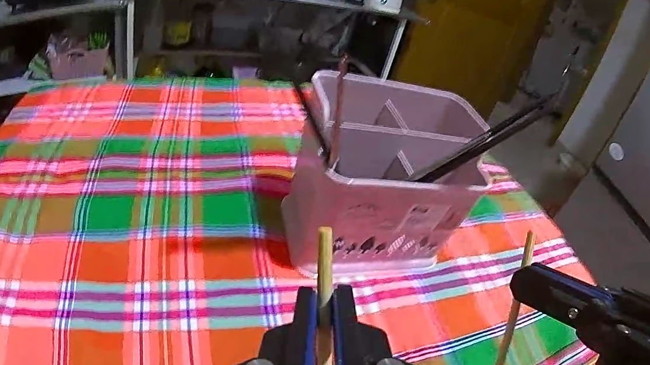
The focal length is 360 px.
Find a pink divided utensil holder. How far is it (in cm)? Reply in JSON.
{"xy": [387, 222], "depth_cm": 27.5}
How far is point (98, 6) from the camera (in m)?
0.80
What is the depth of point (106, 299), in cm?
23.0
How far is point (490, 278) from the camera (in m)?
0.34
